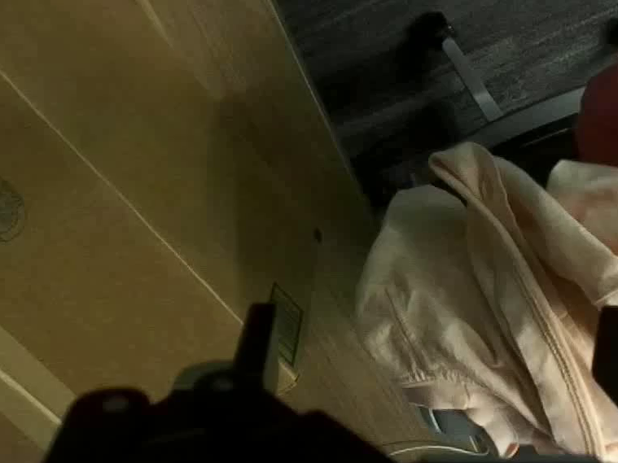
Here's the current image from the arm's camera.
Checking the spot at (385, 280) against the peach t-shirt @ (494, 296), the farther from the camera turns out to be the spot at (385, 280).
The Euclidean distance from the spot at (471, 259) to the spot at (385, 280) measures 5.7cm.
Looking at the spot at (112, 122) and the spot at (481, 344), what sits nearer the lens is the spot at (481, 344).
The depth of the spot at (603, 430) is 29.1cm.
